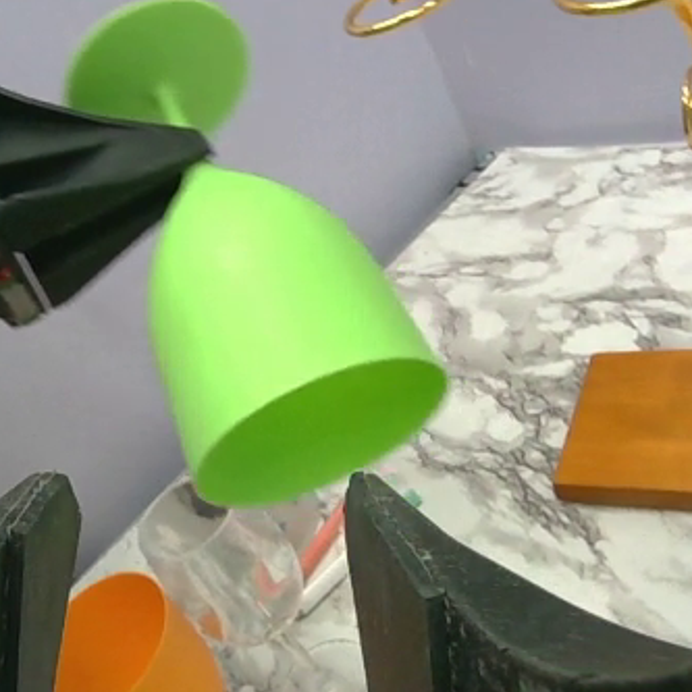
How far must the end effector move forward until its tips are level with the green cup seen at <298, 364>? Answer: 0.066 m
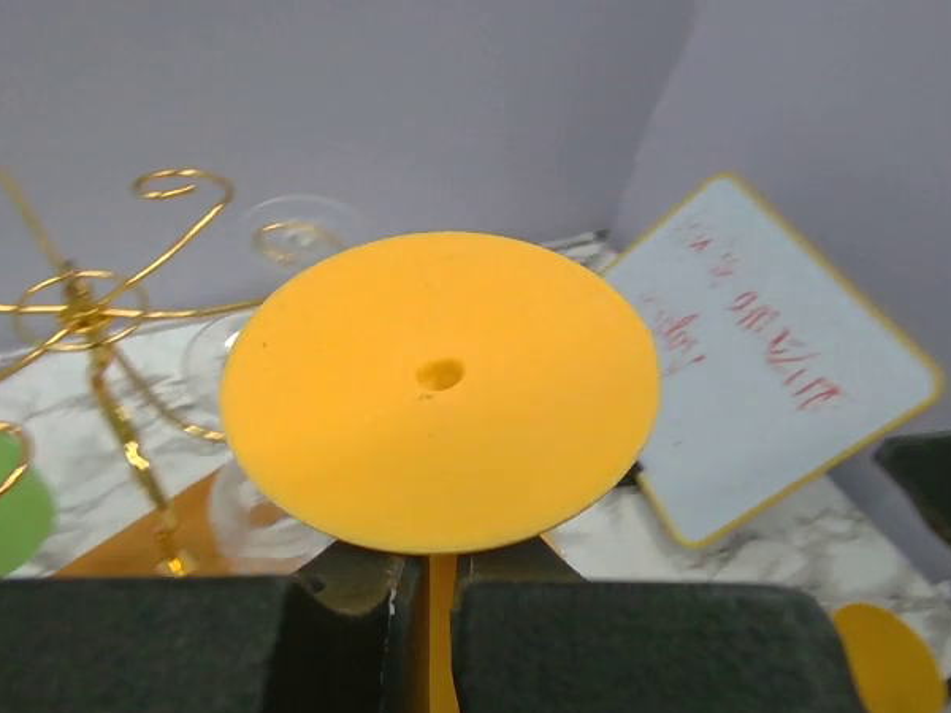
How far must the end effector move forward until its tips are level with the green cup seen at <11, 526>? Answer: 0.075 m
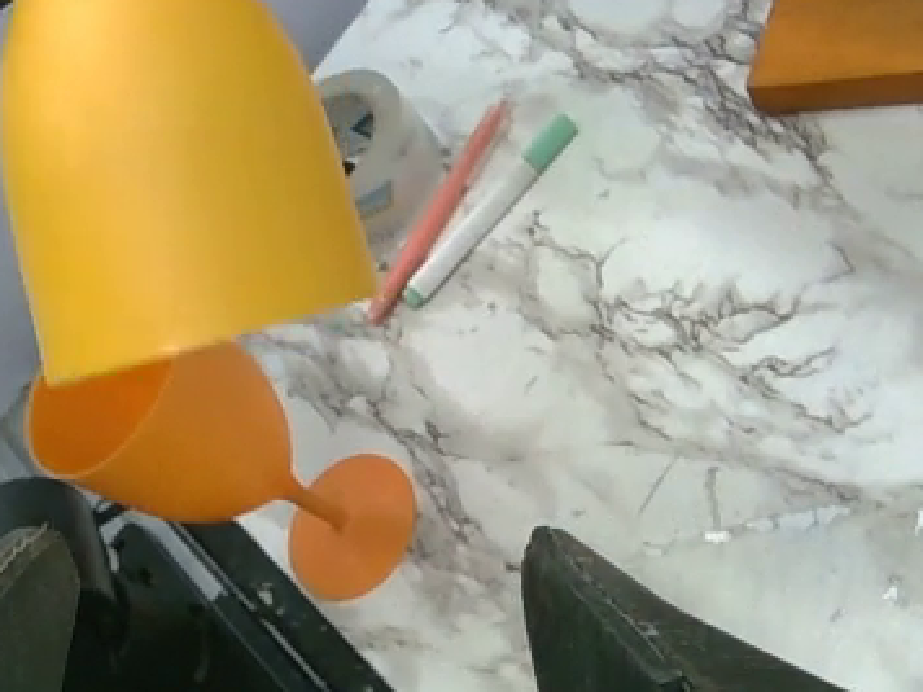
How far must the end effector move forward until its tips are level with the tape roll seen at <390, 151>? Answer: 0.381 m
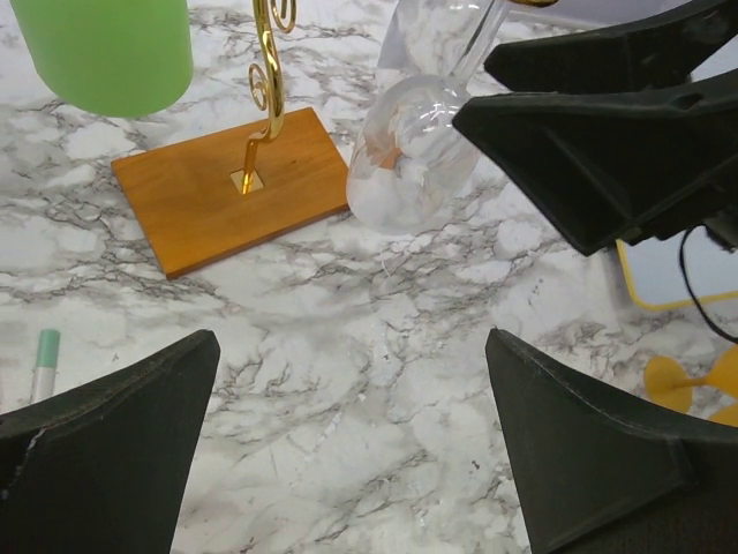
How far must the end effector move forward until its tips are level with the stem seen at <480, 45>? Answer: 0.224 m
